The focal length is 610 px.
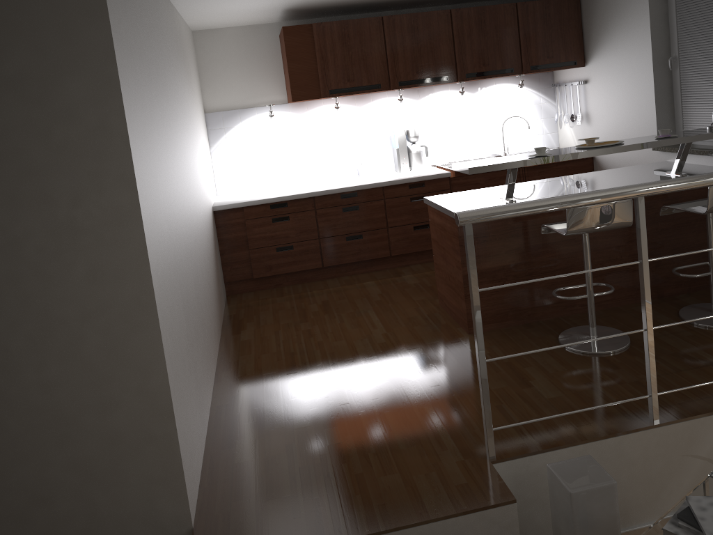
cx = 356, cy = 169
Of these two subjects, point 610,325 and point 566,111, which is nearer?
point 610,325

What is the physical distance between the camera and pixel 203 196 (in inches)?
178

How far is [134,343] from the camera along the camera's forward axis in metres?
2.23

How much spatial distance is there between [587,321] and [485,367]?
5.29 feet

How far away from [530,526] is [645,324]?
98cm

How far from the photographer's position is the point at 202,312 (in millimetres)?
3533

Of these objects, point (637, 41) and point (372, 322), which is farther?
point (637, 41)

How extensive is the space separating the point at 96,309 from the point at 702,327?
3254 mm

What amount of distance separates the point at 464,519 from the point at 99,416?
139 centimetres

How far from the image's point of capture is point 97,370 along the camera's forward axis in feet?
7.27

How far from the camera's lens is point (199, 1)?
4272 mm

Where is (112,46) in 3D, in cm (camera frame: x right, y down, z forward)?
(-85, -43, 212)

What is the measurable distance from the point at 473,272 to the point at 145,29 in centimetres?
186

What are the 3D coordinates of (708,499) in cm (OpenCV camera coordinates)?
(120, 113, 208)

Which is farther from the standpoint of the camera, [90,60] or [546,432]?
[546,432]

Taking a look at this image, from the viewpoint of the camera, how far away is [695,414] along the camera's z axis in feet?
8.77

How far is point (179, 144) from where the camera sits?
3.56 metres

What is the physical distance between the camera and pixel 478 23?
17.7 ft

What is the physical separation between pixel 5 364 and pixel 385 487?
1498 mm

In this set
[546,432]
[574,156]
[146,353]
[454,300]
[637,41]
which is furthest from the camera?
[637,41]

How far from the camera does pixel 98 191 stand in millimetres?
2159

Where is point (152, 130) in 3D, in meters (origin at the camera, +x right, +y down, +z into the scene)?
(-0.89, -0.17, 2.66)

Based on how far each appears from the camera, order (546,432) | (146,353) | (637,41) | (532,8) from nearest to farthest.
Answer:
(146,353)
(546,432)
(637,41)
(532,8)
